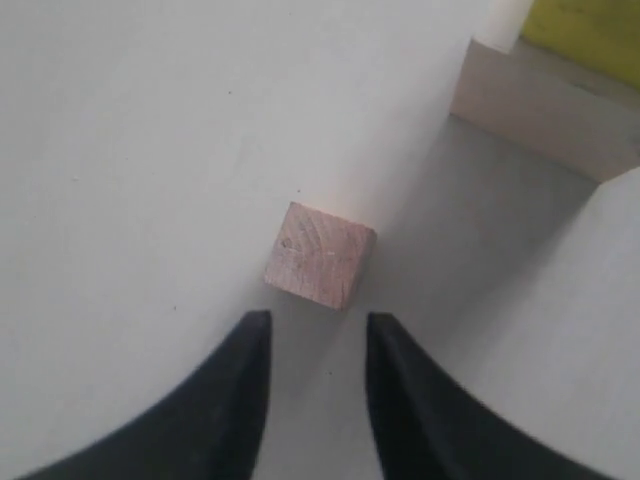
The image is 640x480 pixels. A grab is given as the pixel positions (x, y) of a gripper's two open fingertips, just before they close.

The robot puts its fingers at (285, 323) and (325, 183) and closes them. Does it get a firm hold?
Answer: Yes

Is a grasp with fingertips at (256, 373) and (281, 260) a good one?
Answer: No

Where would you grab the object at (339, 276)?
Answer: [[269, 238], [384, 280]]

